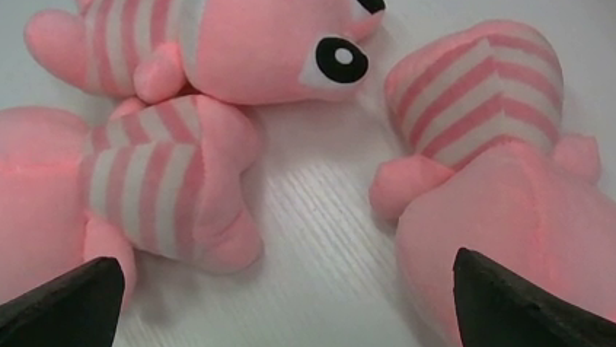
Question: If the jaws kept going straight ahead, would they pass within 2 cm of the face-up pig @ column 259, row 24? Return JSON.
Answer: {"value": false}

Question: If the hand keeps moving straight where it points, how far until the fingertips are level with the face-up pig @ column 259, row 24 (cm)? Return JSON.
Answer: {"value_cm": 17.3}

